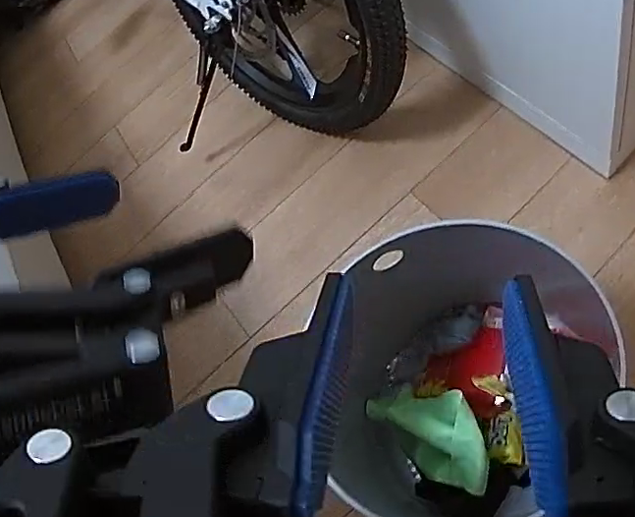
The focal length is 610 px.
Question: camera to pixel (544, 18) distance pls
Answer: That's 52.4 centimeters.

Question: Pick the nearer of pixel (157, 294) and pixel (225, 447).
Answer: The nearer one is pixel (225, 447).

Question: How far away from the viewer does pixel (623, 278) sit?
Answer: Close to 62.4 centimeters.

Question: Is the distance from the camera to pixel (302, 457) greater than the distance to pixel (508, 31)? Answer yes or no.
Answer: No

